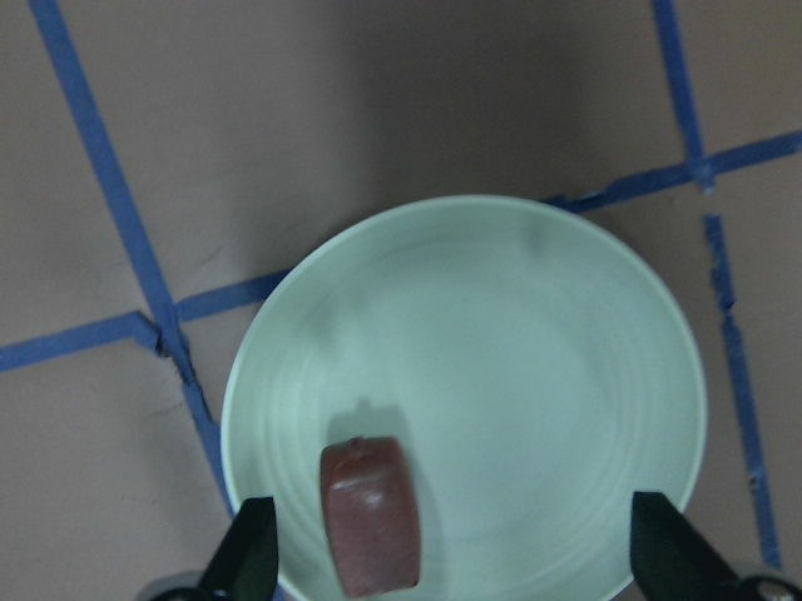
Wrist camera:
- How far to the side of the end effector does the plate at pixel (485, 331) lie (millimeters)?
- 22 mm right
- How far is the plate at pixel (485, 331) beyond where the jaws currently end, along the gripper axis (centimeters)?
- approximately 9.5 cm
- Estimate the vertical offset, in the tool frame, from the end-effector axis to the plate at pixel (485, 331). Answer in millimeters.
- 35 mm up
